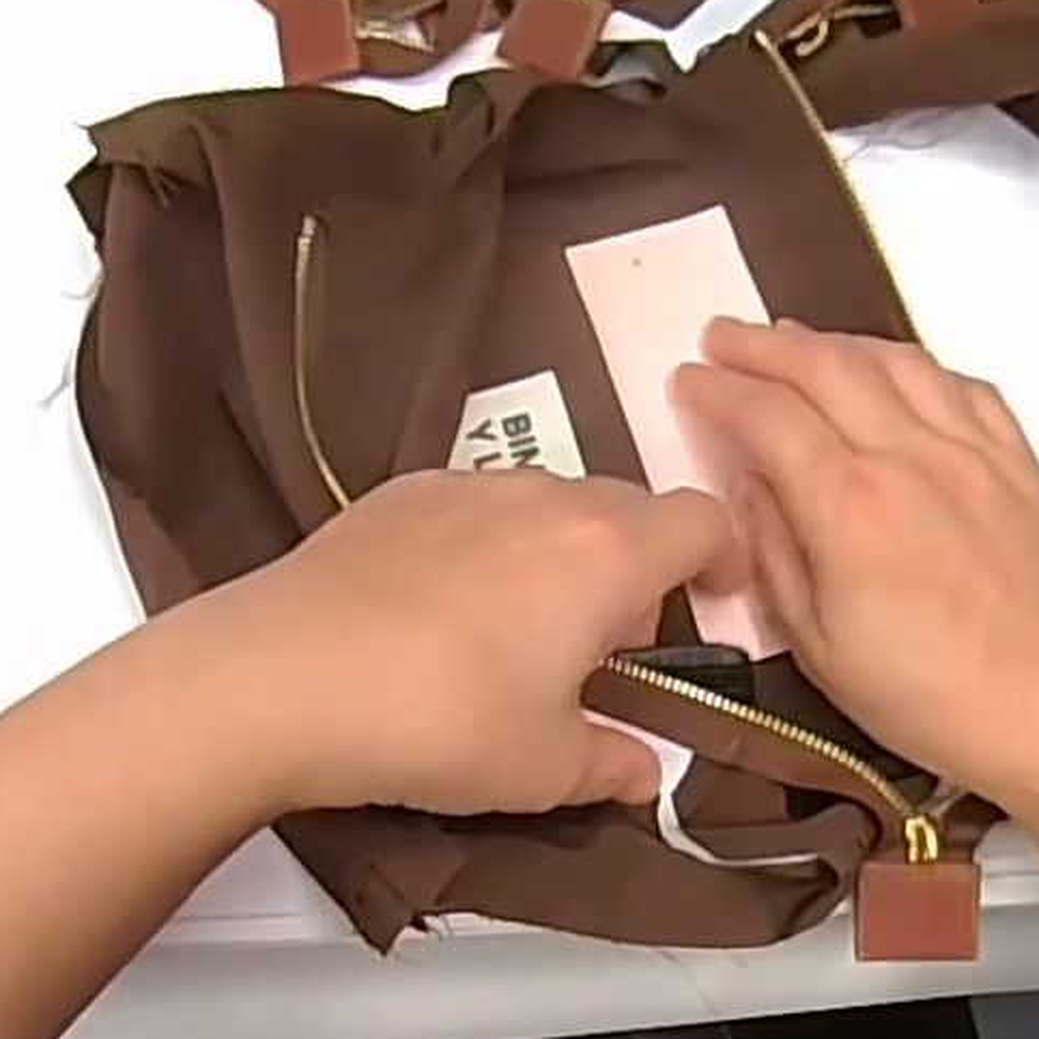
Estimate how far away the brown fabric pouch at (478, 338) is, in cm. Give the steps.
Endpoints: (82, 338), (914, 338)
True size ≈ 23.0 cm
Apparent size = 914 - 82 = 832 px
Focal length ≈ 1310 px
Depth = focal length · true size / apparent size = 1310 · 23.0 / 832 = 36.2 cm
